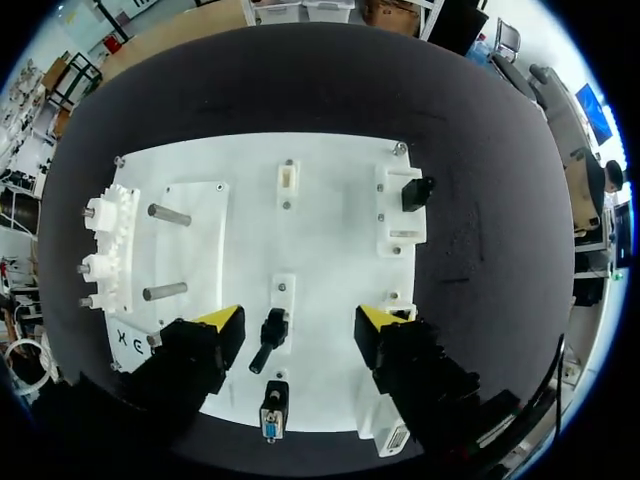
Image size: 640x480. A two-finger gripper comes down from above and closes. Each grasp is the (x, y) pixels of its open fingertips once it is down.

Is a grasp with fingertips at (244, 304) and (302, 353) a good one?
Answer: Yes

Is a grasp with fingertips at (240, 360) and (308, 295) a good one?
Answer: Yes

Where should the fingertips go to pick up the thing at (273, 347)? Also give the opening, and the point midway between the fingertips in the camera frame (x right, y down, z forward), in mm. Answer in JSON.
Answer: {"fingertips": [[246, 325], [304, 337]], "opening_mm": 35, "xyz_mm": [-19, 57, 112]}

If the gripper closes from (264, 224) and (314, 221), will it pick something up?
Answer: No

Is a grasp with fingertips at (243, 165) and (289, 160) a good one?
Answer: No

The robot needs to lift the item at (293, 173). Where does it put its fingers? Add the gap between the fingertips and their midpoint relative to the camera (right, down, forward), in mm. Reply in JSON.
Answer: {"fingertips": [[263, 187], [312, 187]], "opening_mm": 34, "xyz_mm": [-14, -32, 143]}

